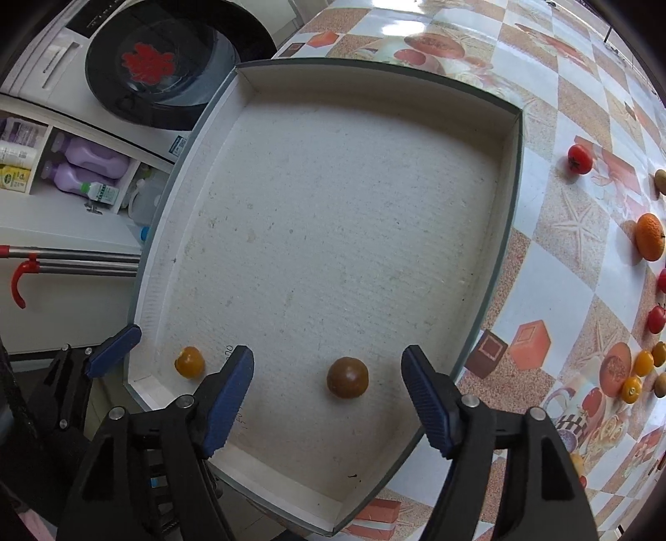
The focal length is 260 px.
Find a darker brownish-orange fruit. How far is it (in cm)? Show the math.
Pixel: (347, 378)
Opposite edges: (326, 378), (369, 378)
Size in the image = 369 - 326 = 43 px
True size ~ 2.3 cm
Distance = focal length * true size / size in the image = 260 * 2.3 / 43 = 13.9 cm
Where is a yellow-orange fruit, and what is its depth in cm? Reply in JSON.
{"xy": [189, 363], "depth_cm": 16.1}
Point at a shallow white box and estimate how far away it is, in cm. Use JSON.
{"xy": [374, 90], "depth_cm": 13.4}
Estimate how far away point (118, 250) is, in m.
0.47
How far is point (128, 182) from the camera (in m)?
0.60
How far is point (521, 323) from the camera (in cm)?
11.6
